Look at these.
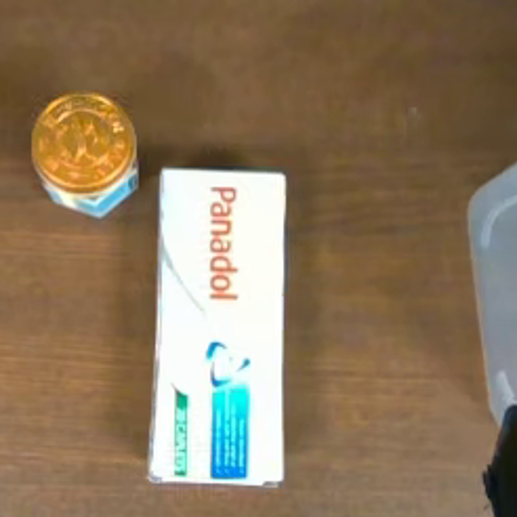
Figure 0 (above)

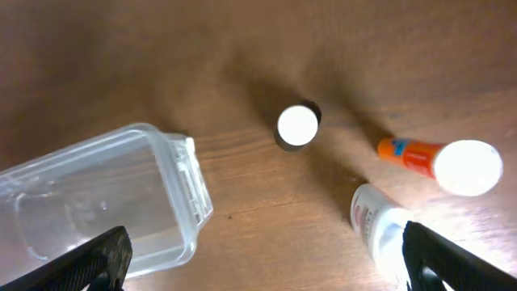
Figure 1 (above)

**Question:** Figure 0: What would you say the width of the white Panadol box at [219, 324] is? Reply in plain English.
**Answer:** Approximately 4.8 cm.

